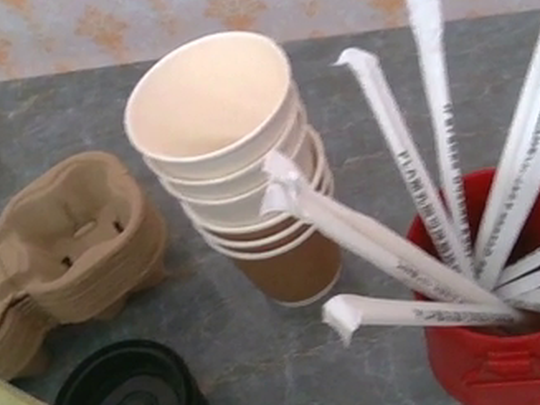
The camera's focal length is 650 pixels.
Q1. What's the spatial distance between the surface at (349, 141) and the surface at (395, 361)?
A1. 19.5 centimetres

Q2. please estimate depth for the surface at (506, 52)
A2. 53.9 centimetres

Q3. How far back is the surface at (349, 141) relative to the surface at (395, 361), as seen by the camera?
A3. 12.1 centimetres

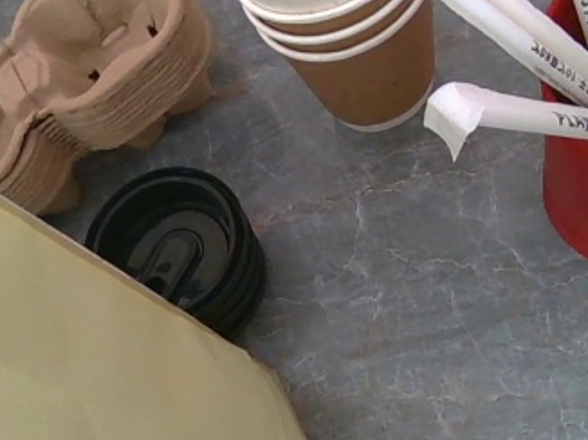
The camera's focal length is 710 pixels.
Q4. What's the spatial distance between the surface at (309, 312) and the surface at (572, 134)?
A4. 18.8 centimetres

Q5. please estimate depth for the surface at (341, 206)
A5. 40.0 centimetres

Q6. How far back is the surface at (312, 161) relative to the surface at (487, 289), as seen by the camera?
A6. 6.1 centimetres

